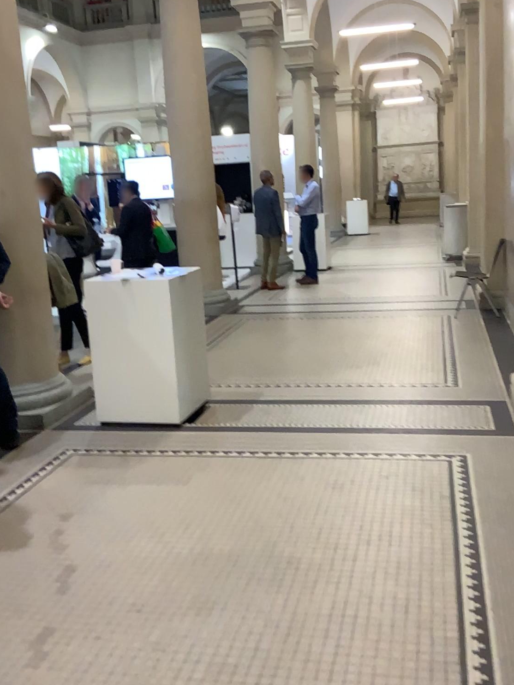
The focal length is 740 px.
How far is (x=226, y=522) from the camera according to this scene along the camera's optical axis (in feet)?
11.4

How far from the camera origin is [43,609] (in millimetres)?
2880

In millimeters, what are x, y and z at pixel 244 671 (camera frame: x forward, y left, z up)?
(2411, 39, -1051)

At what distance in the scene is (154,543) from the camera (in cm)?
333

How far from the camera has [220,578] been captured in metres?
2.99

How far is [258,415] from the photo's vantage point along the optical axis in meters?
4.98

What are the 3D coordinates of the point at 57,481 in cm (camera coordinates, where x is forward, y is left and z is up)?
(416, 110, -76)

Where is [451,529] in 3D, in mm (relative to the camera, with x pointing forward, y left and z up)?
(3235, -854, -819)

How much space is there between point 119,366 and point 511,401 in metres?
2.57

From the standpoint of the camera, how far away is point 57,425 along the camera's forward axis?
5.08 meters

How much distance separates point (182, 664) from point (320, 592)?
2.01 ft

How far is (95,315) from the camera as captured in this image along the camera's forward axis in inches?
194

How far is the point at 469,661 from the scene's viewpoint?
2369mm

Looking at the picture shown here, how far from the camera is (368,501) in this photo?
3.58m

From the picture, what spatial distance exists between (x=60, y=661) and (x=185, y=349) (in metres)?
2.68

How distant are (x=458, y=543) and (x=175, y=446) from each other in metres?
2.01
